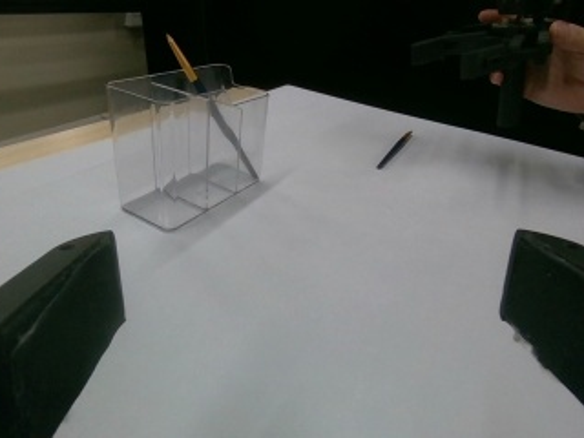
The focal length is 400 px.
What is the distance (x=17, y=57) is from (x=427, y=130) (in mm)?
1350

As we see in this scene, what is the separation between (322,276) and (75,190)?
8.88 inches

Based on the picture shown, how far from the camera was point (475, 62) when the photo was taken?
36.9 cm

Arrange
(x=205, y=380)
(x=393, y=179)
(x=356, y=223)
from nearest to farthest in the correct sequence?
1. (x=205, y=380)
2. (x=356, y=223)
3. (x=393, y=179)

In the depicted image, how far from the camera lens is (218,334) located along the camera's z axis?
0.732ft

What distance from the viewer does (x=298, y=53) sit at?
1169 mm

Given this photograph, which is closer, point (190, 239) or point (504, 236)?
point (190, 239)

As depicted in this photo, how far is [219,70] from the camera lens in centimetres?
35.9

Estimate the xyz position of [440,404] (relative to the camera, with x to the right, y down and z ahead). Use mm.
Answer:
(75, 94, 205)

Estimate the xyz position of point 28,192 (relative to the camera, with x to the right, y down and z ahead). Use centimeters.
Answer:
(-22.4, -2.2, 32.4)

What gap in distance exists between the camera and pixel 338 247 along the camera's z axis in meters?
0.312

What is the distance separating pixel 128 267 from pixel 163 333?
0.065 meters

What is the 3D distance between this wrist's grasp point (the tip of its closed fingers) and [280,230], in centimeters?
20.8

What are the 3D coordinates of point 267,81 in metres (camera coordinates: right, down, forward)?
(-0.082, -0.451, 1.293)

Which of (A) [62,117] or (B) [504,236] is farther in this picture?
(A) [62,117]

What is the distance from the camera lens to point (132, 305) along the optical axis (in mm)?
233

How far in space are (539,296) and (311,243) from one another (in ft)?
0.776

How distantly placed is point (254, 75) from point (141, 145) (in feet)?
3.699

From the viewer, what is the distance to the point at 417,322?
25.3cm

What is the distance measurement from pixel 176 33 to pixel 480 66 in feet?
3.897

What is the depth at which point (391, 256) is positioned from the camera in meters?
0.311

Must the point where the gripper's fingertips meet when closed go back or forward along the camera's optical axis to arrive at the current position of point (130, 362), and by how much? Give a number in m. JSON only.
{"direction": "forward", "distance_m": 0.086}

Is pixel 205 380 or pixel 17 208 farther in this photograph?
pixel 17 208

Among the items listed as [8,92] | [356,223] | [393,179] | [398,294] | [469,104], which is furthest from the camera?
[8,92]

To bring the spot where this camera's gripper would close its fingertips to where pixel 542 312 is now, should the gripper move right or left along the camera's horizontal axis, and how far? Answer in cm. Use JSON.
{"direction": "right", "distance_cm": 4.4}

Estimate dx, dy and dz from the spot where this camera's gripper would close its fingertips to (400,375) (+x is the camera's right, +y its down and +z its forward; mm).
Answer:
(55, 77, 103)

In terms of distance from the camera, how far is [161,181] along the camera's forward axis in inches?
11.24
